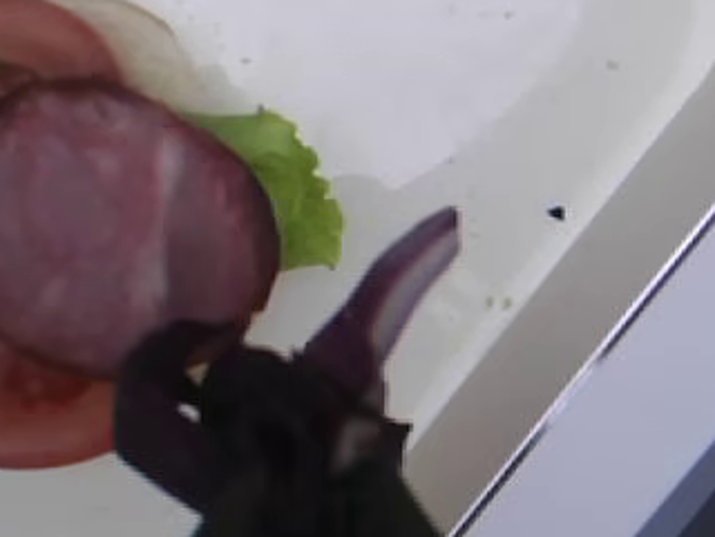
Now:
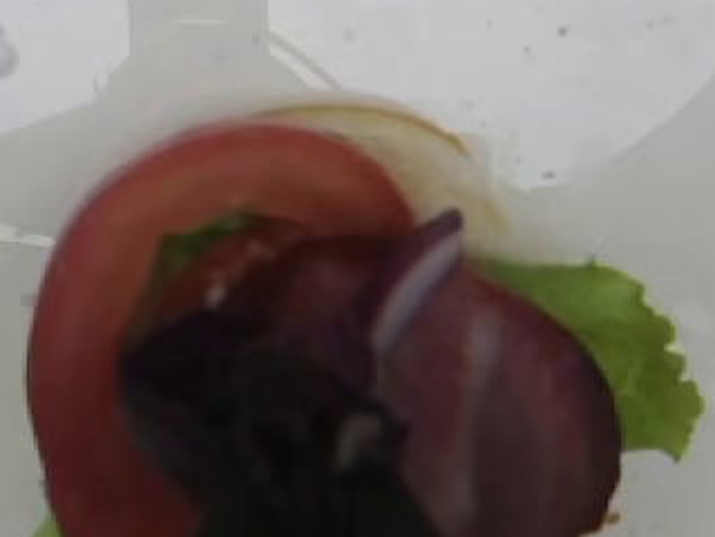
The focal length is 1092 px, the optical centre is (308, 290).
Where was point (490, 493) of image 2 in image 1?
[179, 280]
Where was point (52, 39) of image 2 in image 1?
out of view
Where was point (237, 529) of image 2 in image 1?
on the gripper
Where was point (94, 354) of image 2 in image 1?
out of view
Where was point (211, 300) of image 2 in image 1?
out of view
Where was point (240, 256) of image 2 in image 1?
out of view
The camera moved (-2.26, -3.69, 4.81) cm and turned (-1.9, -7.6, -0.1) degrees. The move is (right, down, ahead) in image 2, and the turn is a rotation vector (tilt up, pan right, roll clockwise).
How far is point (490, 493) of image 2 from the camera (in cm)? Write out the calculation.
Same point in image 1: (179, 280)
Lens distortion: small
Corrected for the turn = (179, 280) rotated by (1.9, 7.6, 0.1) degrees = (324, 244)
Shift in y = 244 - 493 = -249 px
Pixels from centre = 244 - 290 = -46 px
Depth = (focal length * move down - pixels from centre * move ahead) / shift = (1092 * (-3.69) - (-46) * 4.81) / (-249) = (-4029.48 - (-221.26)) / (-249) = -3808.22 / (-249) = 15.3 cm
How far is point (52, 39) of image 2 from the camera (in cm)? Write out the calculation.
Same point in image 1: out of view, so can't triangulate
Depth ~ 16.6 cm
